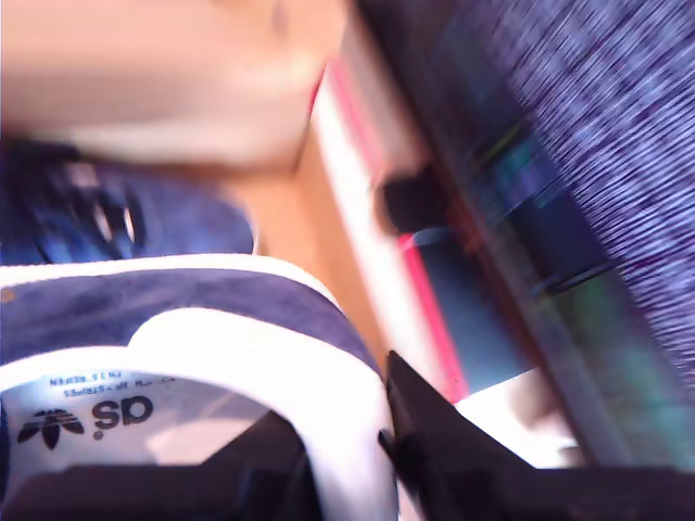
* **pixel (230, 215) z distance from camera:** 31 cm
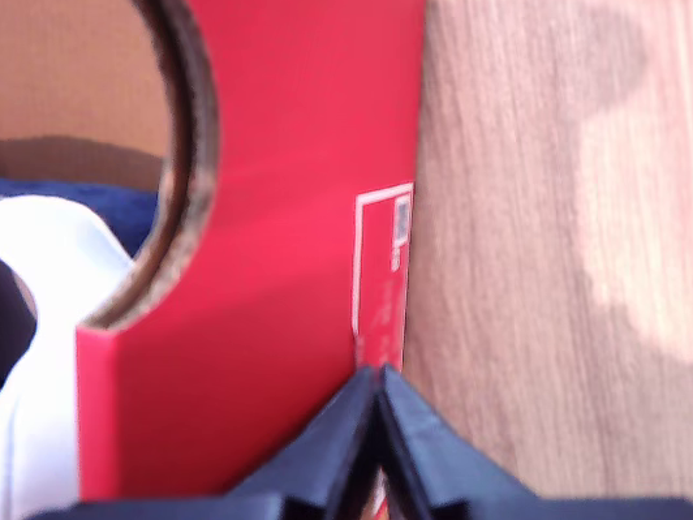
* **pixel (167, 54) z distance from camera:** 7 cm
